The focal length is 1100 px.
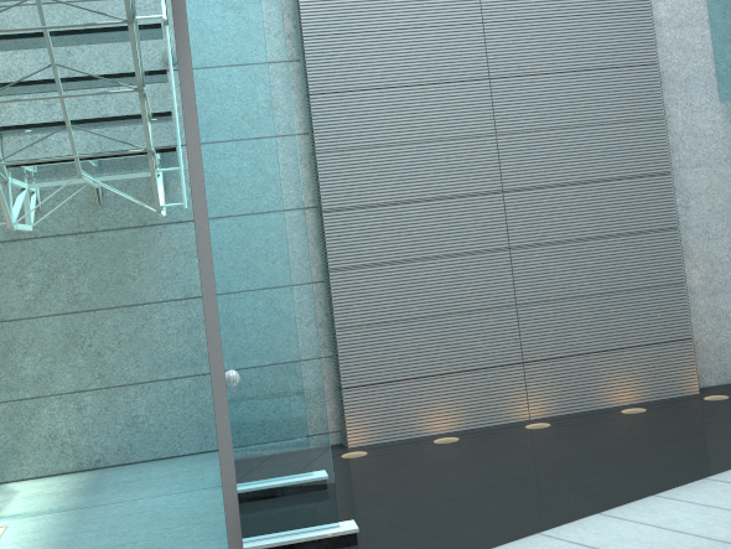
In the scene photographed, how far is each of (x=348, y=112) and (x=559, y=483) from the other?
229 cm

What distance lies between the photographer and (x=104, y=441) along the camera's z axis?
5812mm

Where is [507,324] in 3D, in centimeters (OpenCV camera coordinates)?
(77, 27, 594)

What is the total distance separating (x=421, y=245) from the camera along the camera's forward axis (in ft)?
19.2

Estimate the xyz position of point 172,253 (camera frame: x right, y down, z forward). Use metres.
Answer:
(-1.01, -0.11, 5.84)

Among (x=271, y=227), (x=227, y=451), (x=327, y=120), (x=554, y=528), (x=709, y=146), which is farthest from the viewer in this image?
(x=709, y=146)

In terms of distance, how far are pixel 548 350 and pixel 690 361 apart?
2.75ft

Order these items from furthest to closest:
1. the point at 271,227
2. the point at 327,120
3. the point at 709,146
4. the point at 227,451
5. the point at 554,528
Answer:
1. the point at 709,146
2. the point at 327,120
3. the point at 271,227
4. the point at 554,528
5. the point at 227,451

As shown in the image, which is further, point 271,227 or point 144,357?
point 144,357

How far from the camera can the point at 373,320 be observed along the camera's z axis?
5843mm

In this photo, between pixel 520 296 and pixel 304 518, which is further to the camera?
pixel 520 296

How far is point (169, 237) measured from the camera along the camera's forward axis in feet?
19.1

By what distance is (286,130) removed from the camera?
4.04 m

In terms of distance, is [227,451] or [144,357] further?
[144,357]

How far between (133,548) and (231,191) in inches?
53.5

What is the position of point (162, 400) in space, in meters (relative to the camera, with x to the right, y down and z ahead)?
(-1.05, 0.65, 5.85)

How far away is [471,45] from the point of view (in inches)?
231

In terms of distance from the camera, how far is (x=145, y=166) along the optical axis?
18.5ft

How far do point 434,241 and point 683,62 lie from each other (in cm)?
187

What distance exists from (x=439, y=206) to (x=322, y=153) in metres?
0.69

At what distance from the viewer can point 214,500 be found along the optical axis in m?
4.79

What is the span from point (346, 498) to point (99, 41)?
2.15 m

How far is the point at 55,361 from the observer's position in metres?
5.77
